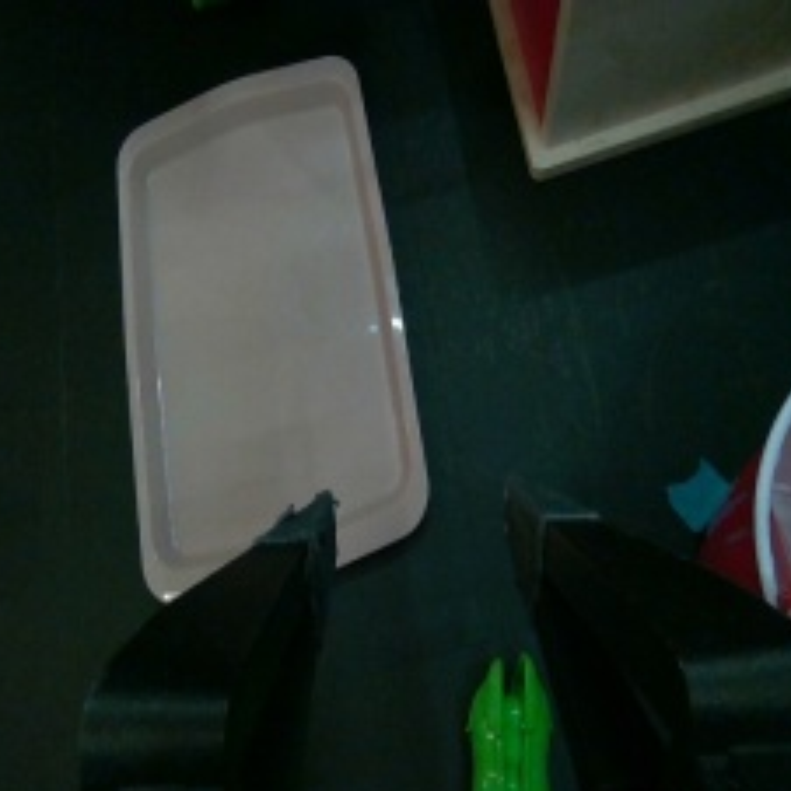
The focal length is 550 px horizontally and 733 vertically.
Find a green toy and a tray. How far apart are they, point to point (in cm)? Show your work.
Green toy: at (495, 764), depth ≈ 21.4 cm
Tray: at (260, 316), depth ≈ 28.6 cm
Gap in the image plane ≈ 18.1 cm
Depth gap = 28.6 - 21.4 = 7.2 cm
Total distance = √(gap in the image plane² + depth gap²) = √(18.1² + 7.2²) = 19.5 cm
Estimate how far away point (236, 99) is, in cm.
31.0
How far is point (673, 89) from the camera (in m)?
0.271
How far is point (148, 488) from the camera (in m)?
0.264
